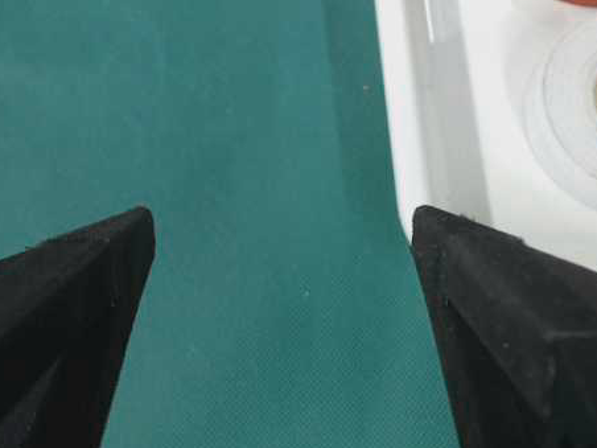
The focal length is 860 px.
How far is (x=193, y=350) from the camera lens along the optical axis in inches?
11.13

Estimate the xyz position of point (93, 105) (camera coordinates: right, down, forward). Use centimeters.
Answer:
(-7.5, -4.3, 31.2)

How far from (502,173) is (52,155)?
0.529ft

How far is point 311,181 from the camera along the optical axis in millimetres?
306

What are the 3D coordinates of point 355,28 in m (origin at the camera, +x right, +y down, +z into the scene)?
(0.022, -0.075, 0.328)

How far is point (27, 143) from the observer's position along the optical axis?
305 mm

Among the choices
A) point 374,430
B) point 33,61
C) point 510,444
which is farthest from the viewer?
point 33,61

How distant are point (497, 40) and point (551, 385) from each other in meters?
0.26

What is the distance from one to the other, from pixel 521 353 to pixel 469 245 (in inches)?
1.05

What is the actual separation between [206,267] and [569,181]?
13.0 cm

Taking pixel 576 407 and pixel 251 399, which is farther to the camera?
pixel 251 399

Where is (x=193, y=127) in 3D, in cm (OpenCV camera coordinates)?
(-3.8, -3.5, 31.1)

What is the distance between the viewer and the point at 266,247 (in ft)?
0.97

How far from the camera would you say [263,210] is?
0.987 feet

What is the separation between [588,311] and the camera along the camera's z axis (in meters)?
0.10

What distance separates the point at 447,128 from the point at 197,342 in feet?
0.39

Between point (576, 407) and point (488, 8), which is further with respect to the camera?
point (488, 8)

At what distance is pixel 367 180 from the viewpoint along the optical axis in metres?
0.31

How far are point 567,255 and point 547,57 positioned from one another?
0.07m

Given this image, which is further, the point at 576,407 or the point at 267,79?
the point at 267,79

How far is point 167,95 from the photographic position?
315 mm

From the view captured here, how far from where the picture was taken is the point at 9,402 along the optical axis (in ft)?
0.32

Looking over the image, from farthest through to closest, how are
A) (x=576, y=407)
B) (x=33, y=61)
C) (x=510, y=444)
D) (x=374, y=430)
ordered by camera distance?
(x=33, y=61)
(x=374, y=430)
(x=510, y=444)
(x=576, y=407)
